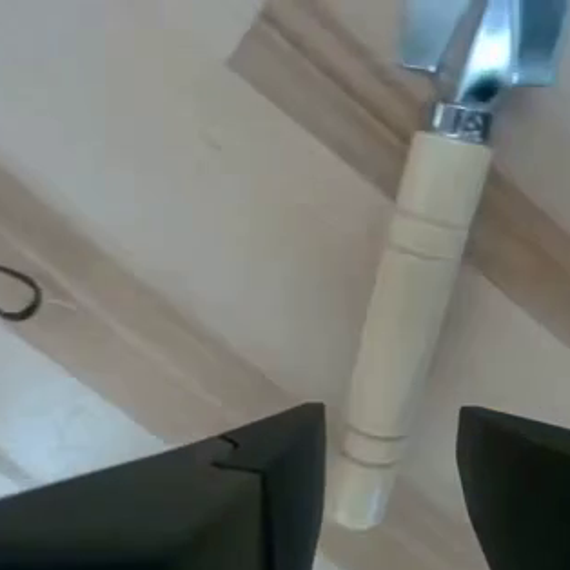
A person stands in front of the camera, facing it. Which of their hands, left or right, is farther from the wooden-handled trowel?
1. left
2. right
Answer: 2
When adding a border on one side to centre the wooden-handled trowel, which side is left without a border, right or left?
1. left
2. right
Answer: 1
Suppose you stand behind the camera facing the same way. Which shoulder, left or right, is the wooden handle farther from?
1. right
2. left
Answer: 2
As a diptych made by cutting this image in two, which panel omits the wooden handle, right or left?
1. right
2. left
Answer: 2
